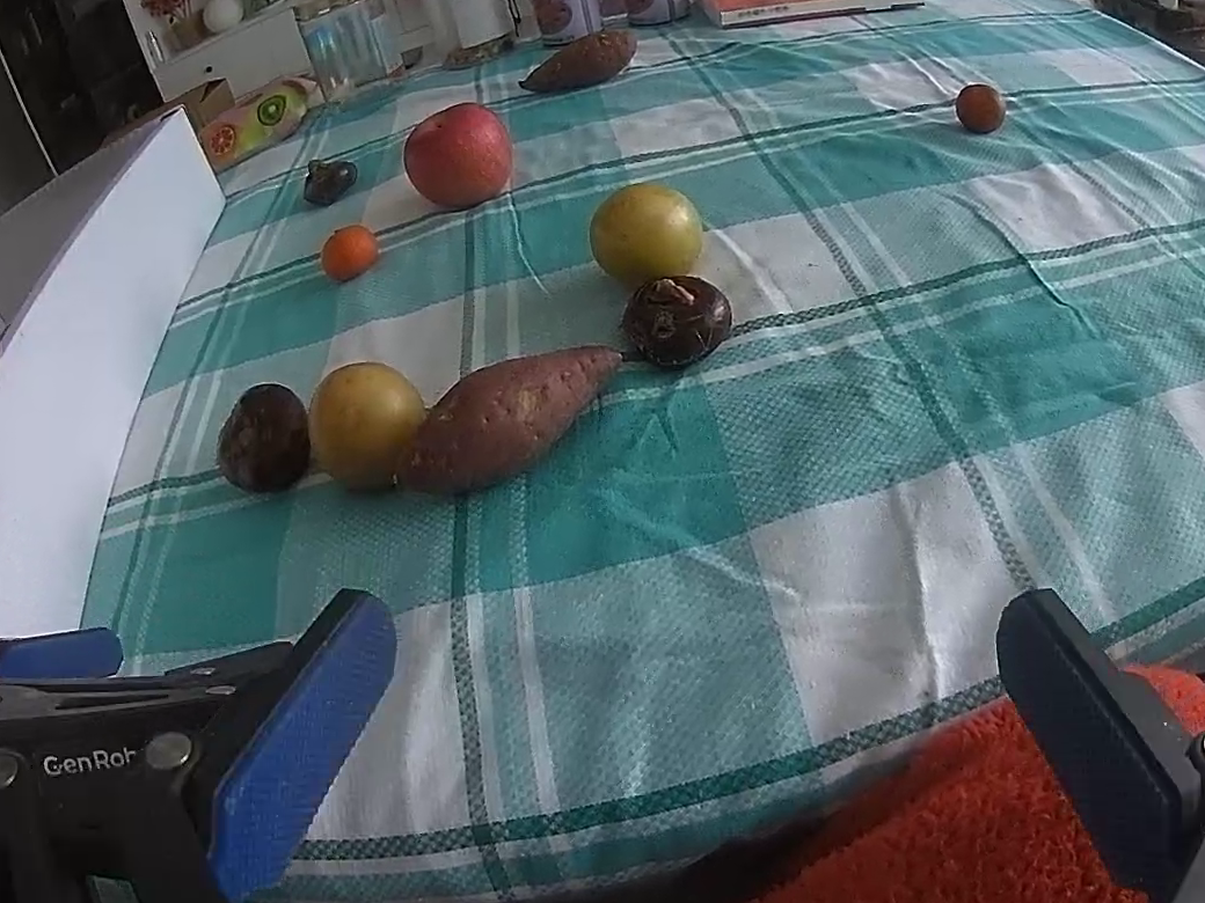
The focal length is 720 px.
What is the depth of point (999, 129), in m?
0.404
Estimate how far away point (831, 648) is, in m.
0.196
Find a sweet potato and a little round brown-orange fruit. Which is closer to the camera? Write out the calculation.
Sweet potato: pixel (504, 415), depth ≈ 23.9 cm
Little round brown-orange fruit: pixel (349, 248), depth ≈ 36.4 cm
Comparison: 23.9 < 36.4
Answer: sweet potato
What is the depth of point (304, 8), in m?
0.541
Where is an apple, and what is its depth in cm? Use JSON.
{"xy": [459, 154], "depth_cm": 37.9}
